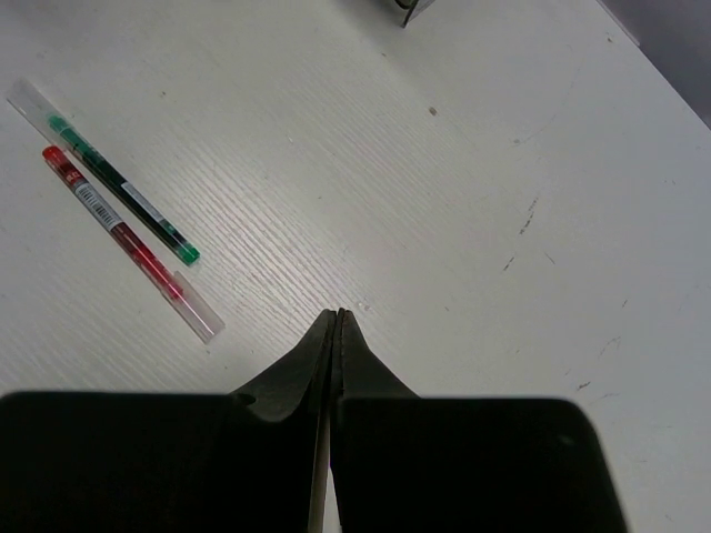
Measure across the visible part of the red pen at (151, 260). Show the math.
True size ≈ 14.2 cm
Endpoints: (49, 146), (215, 333)
Size in the image = √((215 - 49)² + (333 - 146)²) = 250 px
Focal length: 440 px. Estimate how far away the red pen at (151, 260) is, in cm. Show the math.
Depth = focal length × true size / size in the image = 440 × 14.2 / 250 = 25.0 cm
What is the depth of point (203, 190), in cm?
27.0
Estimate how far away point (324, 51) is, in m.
0.310
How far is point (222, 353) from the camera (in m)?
0.257
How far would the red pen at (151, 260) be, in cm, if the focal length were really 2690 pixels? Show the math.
Depth = focal length × true size / size in the image = 2690 × 14.2 / 250 = 152.8 cm
